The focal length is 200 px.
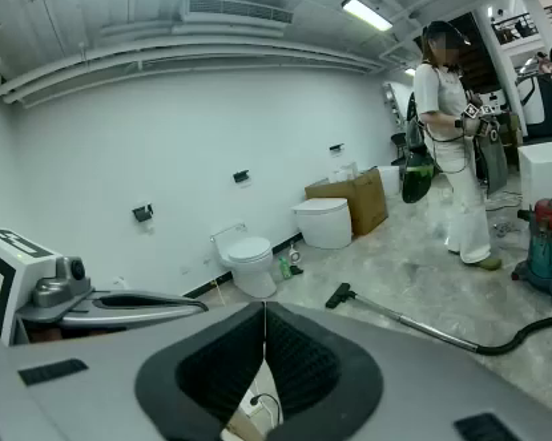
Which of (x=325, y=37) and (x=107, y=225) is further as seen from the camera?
(x=325, y=37)

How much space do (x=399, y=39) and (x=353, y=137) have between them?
2294 mm

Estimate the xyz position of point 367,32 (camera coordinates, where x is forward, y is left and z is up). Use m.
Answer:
(2.596, -1.729, 3.335)

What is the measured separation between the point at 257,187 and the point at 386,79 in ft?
17.018

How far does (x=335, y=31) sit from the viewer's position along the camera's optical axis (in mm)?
2432

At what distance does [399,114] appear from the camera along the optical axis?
14.980 ft

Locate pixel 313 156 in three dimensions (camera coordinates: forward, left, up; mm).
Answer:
(2892, -563, 954)

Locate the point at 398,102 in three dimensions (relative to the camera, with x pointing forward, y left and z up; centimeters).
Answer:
(456.6, -342.3, 314.9)

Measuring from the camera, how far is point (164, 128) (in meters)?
1.796

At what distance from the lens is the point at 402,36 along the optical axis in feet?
8.562

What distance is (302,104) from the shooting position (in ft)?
9.101

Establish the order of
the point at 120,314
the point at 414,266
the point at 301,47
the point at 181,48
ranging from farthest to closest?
1. the point at 301,47
2. the point at 181,48
3. the point at 414,266
4. the point at 120,314

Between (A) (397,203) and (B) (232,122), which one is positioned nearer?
(B) (232,122)

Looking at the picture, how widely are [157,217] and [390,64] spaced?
5.653m

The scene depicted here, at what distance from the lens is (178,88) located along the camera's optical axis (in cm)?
183.1

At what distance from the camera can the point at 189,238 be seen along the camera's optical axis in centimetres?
201.3

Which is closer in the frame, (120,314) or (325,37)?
(120,314)

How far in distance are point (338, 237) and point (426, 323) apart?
1.253 meters

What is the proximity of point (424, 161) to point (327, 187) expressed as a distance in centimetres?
121.9

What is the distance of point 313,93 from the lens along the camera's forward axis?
290.7 cm

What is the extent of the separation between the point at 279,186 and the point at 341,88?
251.1 centimetres

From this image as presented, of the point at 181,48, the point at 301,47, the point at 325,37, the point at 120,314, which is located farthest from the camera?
the point at 325,37

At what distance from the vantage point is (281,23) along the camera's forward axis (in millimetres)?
1792
